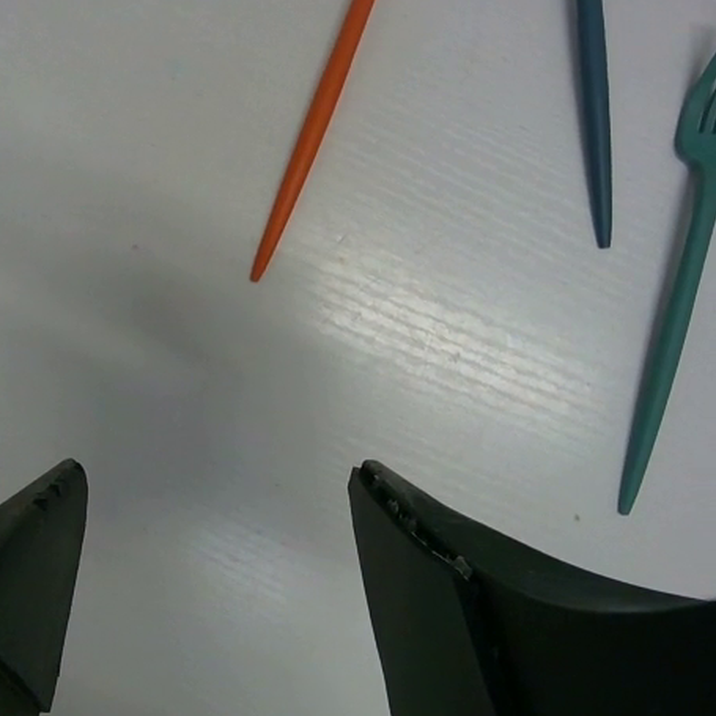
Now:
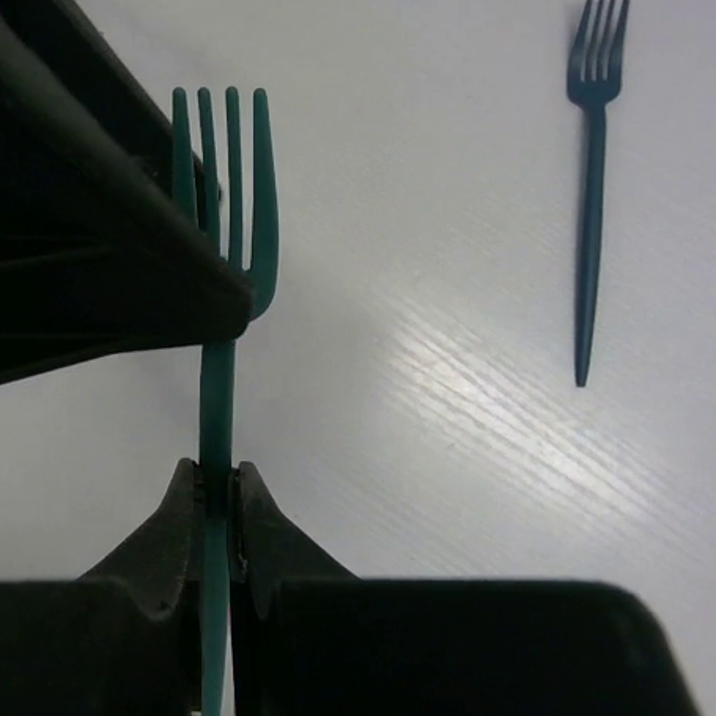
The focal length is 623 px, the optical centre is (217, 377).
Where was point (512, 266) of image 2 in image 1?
[495, 107]
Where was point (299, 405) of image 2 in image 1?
[255, 341]
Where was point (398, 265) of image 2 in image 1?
[350, 131]
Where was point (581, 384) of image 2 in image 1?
[605, 244]
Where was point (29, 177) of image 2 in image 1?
moved
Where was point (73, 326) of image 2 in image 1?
moved
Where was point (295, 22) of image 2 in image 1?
out of view
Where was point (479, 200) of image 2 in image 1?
[439, 26]
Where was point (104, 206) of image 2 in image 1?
moved
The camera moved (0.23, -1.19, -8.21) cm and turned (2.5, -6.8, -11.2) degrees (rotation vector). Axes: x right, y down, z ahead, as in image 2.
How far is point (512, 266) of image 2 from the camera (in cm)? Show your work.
In image 1: (495, 107)
Lens distortion: small
With the camera's turn undone = (495, 107) rotated by (-2.5, 6.8, 11.2) degrees = (632, 191)
Shift in x = 632 - 512 = 120 px
Pixels from centre = 632 - 217 = 415 px
Depth = (focal length * move right - pixels from centre * move ahead) / shift = (623 * 0.23 - 415 * (-8.21)) / 120 = (143.29 - (-3407.15)) / 120 = 3550.44 / 120 = 29.6 cm
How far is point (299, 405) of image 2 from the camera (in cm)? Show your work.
In image 1: (255, 341)
Lens distortion: small
With the camera's turn undone = (255, 341) rotated by (-2.5, 6.8, 11.2) degrees = (333, 383)
Shift in x = 333 - 299 = 34 px
Pixels from centre = 333 - 217 = 116 px
Depth = (focal length * move right - pixels from centre * move ahead) / shift = (623 * 0.23 - 116 * (-8.21)) / 34 = (143.29 - (-952.36)) / 34 = 1095.65 / 34 = 32.2 cm
